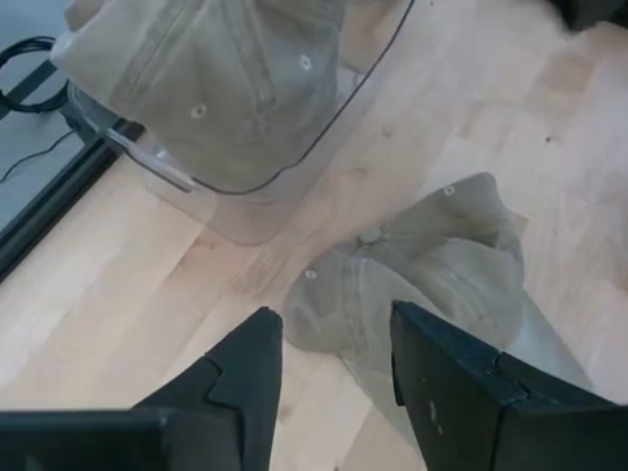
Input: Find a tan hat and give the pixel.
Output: (433, 274)
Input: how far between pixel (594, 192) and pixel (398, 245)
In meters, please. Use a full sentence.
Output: Between pixel (594, 192) and pixel (398, 245), the distance is 0.206 m.
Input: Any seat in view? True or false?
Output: False.
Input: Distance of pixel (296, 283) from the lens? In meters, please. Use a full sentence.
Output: Along the camera's viewing axis, pixel (296, 283) is 0.300 m out.
